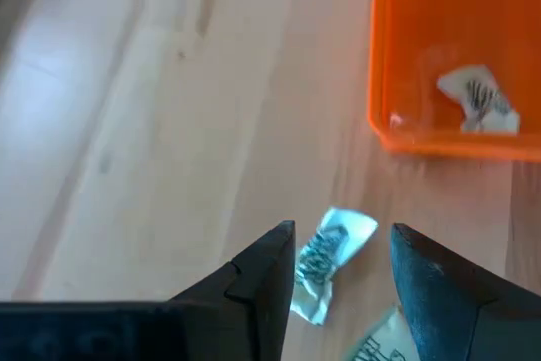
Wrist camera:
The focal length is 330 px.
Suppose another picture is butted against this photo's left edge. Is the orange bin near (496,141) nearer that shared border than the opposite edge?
no
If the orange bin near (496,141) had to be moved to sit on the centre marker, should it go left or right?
left
